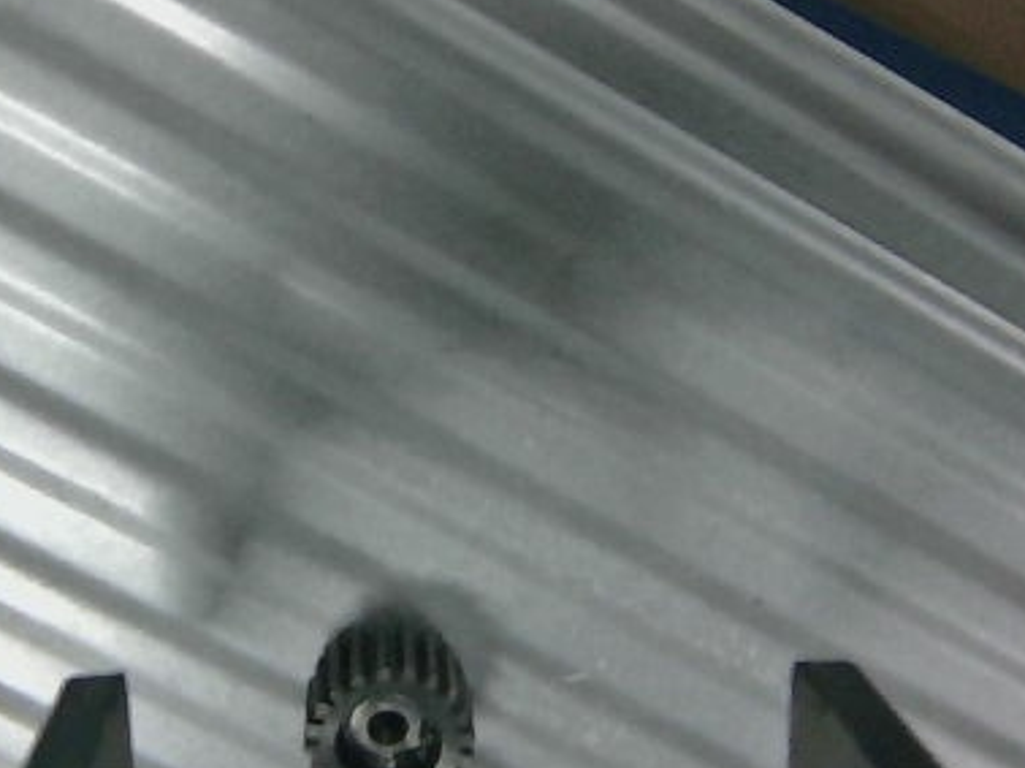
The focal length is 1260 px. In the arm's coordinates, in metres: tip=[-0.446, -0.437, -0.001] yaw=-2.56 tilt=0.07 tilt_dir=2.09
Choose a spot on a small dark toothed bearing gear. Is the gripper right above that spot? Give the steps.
Small dark toothed bearing gear: pixel (386, 717)
Spot straight below the gripper: (453, 714)
Gap right in the image ≈ -0.009 m
Gap up in the image ≈ -0.001 m
Image right, in the arm's axes = (cos(yaw), sin(yaw)) = (cos(-2.56), sin(-2.56)) = (-0.836, -0.549)
Image up, in the arm's axes = (-sin(yaw), cos(yaw)) = (0.549, -0.836)
Move = gap right × image right + gap up × image up = -0.009 × (-0.836, -0.549) + (-0.001) × (0.549, -0.836) = (0.007, 0.006) m
Target = tip + move = (-0.446, -0.437) + (0.007, 0.006) = (-0.439, -0.431) m
Distance to move = √(0.007² + 0.006²) = 0.009 m
Lined up (within 0.02 m)? 0.009 < 0.02, so yes
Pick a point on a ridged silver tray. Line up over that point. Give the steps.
Ridged silver tray: pixel (31, 153)
Spot straight below the gripper: (453, 714)
Gap right in the image ≈ -0.051 m
Gap up in the image ≈ 0.072 m
Image right, in the arm's axes = (cos(yaw), sin(yaw)) = (cos(-2.56), sin(-2.56)) = (-0.836, -0.549)
Image up, in the arm's axes = (-sin(yaw), cos(yaw)) = (0.549, -0.836)
Move = gap right × image right + gap up × image up = -0.051 × (-0.836, -0.549) + 0.072 × (0.549, -0.836) = (0.082, -0.032) m
Target = tip + move = (-0.446, -0.437) + (0.082, -0.032) = (-0.364, -0.469) m
Distance to move = √(0.082² + (-0.032)²) = 0.088 m
Lined up before the move (within 0.02 m)? 0.088 ≥ 0.02, so no
